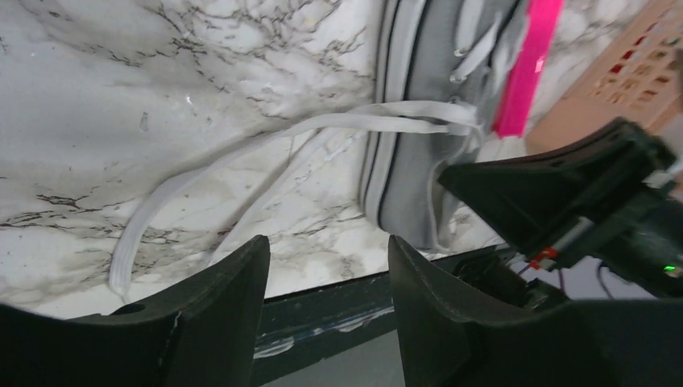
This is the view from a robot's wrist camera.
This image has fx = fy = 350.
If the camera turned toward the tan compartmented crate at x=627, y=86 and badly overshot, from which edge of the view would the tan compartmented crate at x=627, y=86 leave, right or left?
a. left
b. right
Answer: a.
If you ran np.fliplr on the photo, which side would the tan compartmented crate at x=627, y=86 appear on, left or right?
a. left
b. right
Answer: a.
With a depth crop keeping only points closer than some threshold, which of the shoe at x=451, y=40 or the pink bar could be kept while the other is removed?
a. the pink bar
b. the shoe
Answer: b.
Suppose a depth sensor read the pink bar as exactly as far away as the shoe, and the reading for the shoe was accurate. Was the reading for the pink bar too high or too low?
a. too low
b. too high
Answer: a.
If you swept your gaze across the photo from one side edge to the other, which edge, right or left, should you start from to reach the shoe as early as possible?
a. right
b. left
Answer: a.
